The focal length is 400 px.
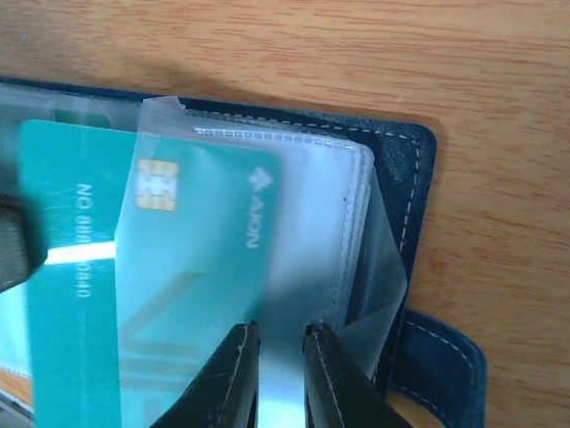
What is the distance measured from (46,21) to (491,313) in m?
0.143

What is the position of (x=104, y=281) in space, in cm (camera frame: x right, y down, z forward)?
(-4.4, 1.6, 9.7)

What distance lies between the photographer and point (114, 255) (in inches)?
3.76

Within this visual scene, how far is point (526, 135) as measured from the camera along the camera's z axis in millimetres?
76

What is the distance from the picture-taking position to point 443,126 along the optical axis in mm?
81

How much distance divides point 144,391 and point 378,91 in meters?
0.095

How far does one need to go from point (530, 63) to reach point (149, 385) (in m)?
0.114

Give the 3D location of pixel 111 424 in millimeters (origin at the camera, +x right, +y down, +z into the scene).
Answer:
(-47, 57, 108)

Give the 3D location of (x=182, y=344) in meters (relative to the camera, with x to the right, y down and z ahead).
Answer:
(-0.026, 0.033, 0.101)

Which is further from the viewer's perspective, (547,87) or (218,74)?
(218,74)

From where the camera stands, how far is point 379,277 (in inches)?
3.47

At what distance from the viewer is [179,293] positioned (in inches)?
3.82

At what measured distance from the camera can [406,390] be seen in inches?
3.76

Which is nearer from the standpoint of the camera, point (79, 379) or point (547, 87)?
point (547, 87)

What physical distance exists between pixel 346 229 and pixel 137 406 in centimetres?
7.4

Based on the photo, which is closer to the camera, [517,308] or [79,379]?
[517,308]

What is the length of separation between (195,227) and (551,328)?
0.254 ft

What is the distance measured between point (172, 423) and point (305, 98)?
69 mm

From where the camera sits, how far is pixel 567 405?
8.3 cm

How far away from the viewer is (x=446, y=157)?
8.2 centimetres

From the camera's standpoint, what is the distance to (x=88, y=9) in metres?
0.109
